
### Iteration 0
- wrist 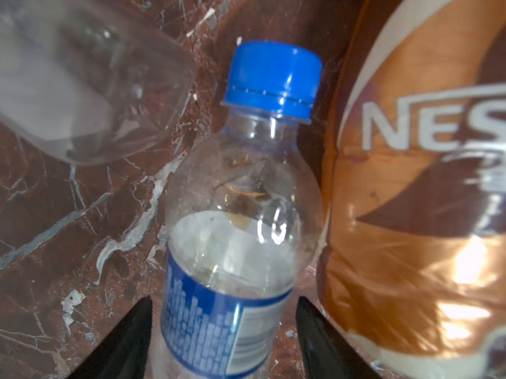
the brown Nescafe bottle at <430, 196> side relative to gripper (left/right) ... right
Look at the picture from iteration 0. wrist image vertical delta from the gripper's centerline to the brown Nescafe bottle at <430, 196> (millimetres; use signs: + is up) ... +63

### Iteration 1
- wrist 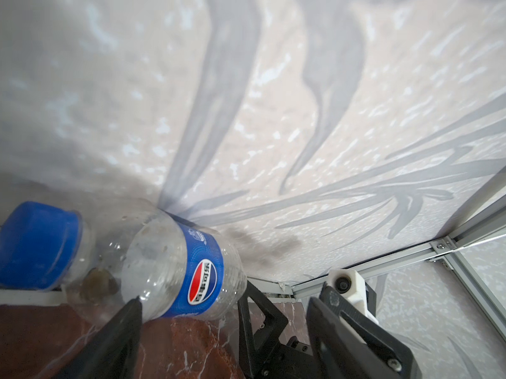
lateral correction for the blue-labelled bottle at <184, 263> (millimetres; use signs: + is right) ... -21
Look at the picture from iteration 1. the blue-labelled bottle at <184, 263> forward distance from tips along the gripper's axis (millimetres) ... 29
